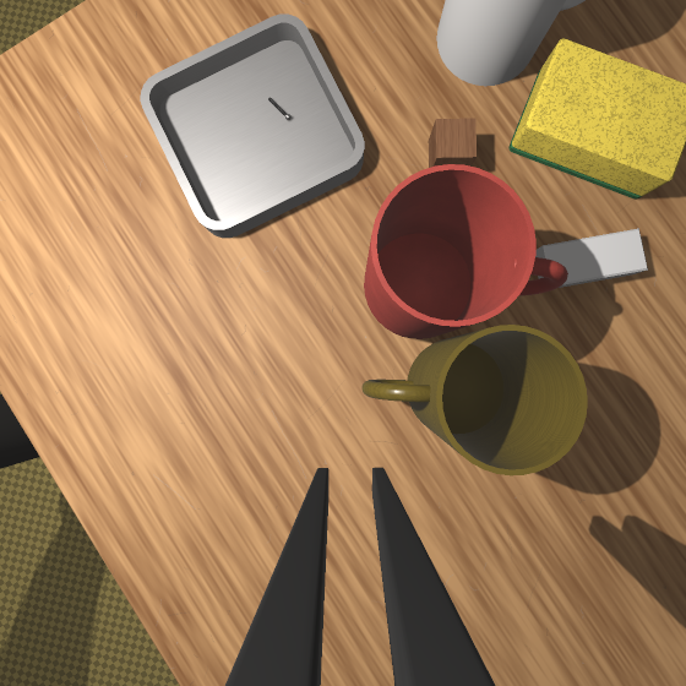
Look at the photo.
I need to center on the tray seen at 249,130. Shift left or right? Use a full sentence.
Horizontally, the tray is offset from the gripper to the left.
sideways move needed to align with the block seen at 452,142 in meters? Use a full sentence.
The TCP must translate sideways to align with the block seen at 452,142, by 0.079 metres right.
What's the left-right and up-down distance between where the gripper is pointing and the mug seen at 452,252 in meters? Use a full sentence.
Getting the TCP in line with the mug seen at 452,252 takes 0.085 metres right and 0.054 metres up.
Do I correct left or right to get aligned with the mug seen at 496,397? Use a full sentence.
To bring the tool in line with the mug seen at 496,397, nudge it right.
